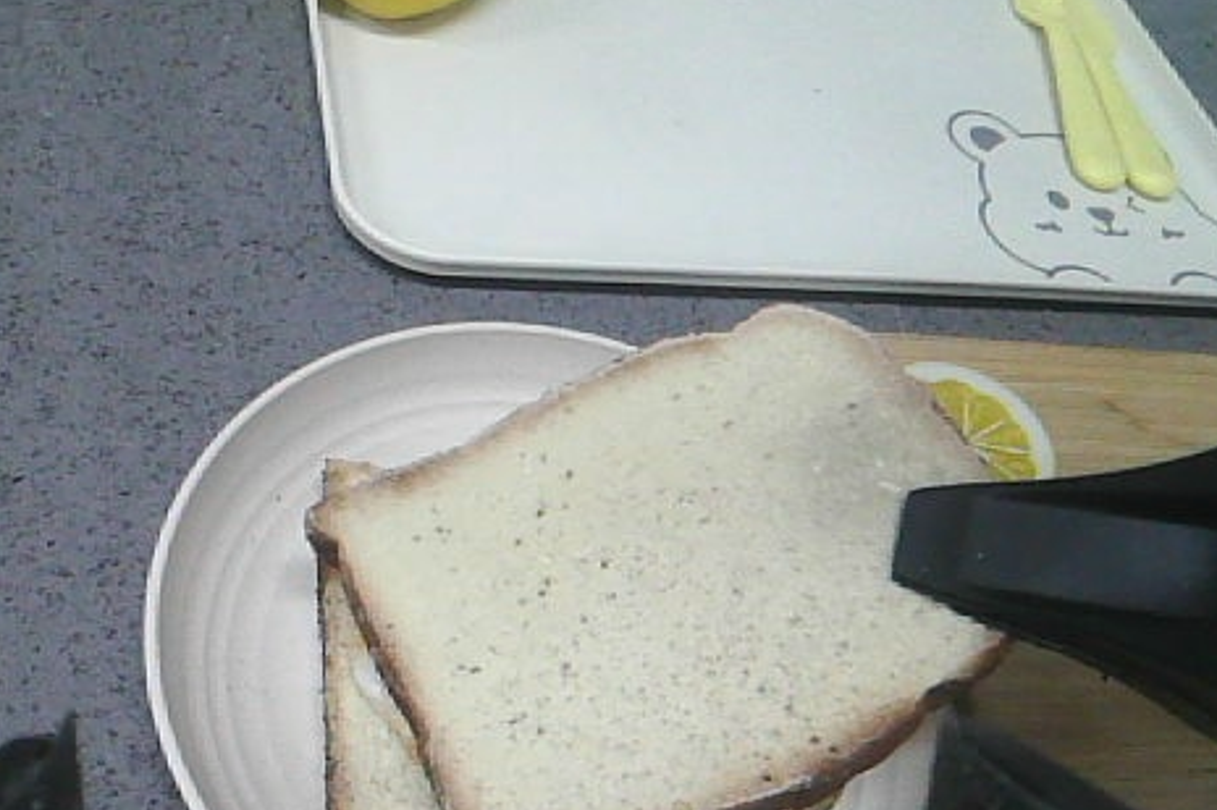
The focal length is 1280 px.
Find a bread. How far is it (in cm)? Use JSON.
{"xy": [643, 635], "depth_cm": 28.1}
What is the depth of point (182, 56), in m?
0.441
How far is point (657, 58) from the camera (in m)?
0.499
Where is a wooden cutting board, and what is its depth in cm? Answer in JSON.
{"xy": [1116, 407], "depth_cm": 42.0}
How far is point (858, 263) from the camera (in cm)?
45.5
